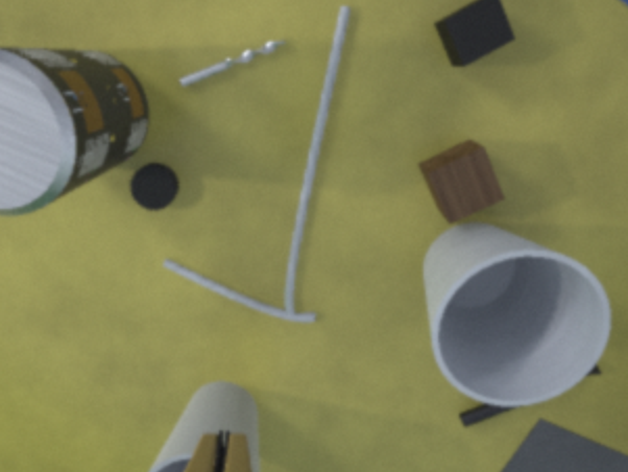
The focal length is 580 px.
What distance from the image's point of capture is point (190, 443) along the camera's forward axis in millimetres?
310

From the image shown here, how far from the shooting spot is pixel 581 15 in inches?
12.95

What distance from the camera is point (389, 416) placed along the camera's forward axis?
39.9cm

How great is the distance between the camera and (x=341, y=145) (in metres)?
0.346

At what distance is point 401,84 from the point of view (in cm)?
33.7

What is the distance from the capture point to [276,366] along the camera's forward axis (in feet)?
1.270

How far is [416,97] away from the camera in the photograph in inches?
13.35
